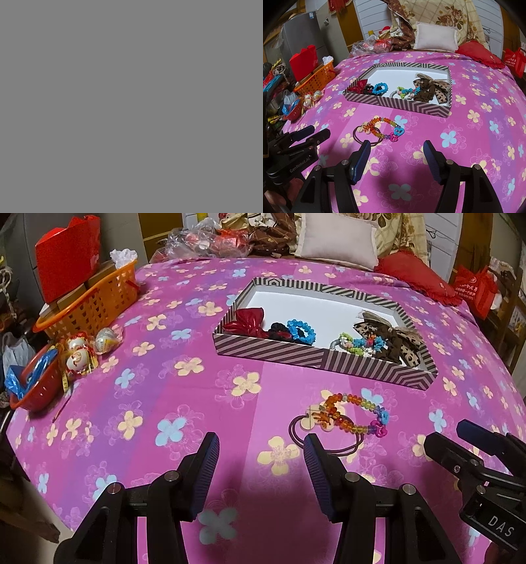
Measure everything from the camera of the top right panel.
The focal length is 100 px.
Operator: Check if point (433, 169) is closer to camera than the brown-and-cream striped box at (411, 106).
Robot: yes
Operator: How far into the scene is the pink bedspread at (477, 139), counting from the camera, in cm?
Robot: 16.3 cm
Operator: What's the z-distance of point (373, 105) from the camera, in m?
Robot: 0.288 m
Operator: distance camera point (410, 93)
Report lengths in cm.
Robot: 28.1 cm
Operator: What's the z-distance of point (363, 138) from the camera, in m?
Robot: 0.221 m
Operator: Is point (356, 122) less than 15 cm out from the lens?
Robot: no
